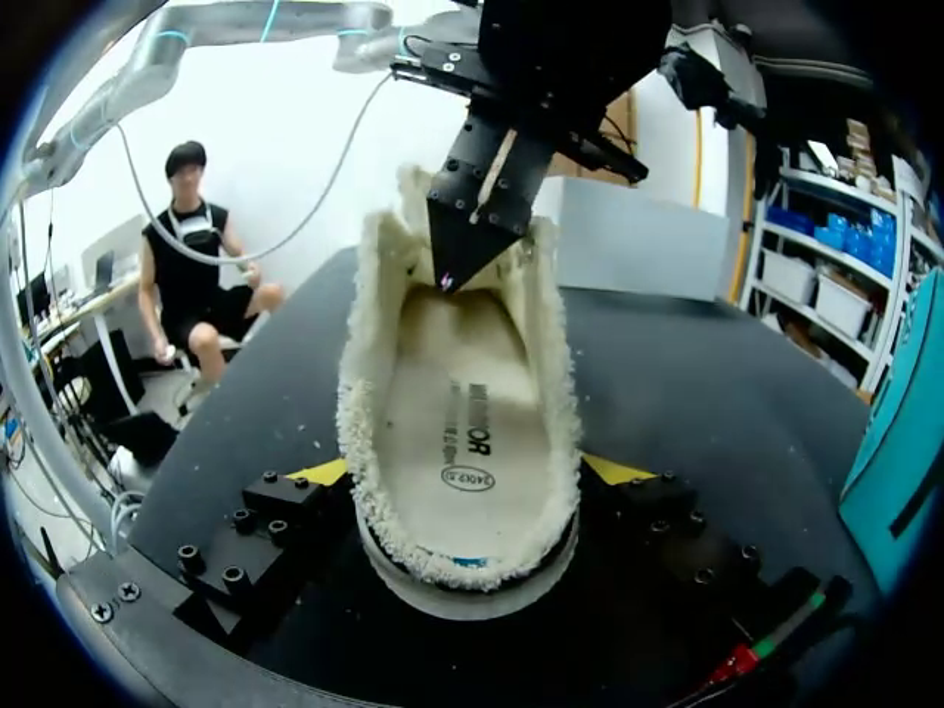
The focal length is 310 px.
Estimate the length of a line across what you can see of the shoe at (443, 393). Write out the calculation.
Real span ≈ 7.2 cm
Opposite edges: (339, 393), (573, 393)
Span in pixels = 573 − 339 = 234 px
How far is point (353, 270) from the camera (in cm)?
45.9
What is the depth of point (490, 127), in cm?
12.1
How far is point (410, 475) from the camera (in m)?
0.09
